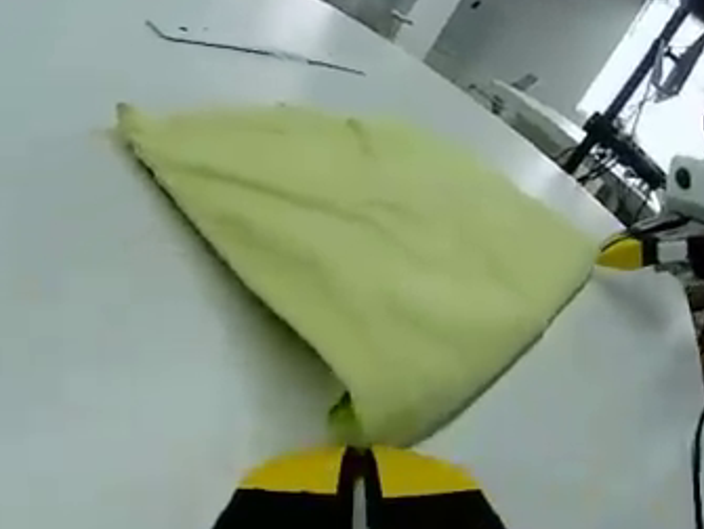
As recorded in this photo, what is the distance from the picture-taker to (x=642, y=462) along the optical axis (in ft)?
0.659

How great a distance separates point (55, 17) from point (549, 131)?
2.188 metres

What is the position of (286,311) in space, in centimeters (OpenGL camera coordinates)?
(-2.2, -1.6, -15.1)

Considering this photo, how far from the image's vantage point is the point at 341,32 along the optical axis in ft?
2.463

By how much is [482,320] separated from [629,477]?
127 millimetres

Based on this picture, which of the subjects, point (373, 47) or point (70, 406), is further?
point (373, 47)

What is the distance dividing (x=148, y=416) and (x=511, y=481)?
0.441 ft

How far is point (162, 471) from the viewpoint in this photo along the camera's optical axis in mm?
100

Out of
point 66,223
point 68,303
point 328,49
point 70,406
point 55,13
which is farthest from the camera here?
point 328,49

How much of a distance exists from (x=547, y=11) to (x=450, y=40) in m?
1.258

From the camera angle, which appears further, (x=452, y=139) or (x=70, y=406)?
(x=452, y=139)

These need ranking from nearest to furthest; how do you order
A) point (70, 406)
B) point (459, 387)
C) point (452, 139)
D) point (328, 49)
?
point (70, 406) < point (459, 387) < point (452, 139) < point (328, 49)

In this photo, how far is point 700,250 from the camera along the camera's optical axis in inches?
14.01

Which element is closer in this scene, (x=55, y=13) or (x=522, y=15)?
(x=55, y=13)

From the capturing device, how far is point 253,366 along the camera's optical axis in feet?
0.463

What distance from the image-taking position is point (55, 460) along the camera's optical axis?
3.35 inches

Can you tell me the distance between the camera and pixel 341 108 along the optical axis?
1.258 ft

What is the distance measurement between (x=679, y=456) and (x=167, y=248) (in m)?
0.340

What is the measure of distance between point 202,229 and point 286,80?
0.858 ft

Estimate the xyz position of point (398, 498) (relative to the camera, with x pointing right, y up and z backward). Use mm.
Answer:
(10, -50, -84)

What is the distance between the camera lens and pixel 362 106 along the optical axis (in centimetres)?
42.1

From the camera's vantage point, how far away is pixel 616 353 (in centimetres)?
29.0

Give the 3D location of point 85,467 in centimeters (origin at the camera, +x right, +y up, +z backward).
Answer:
(-6.7, -5.2, -8.9)
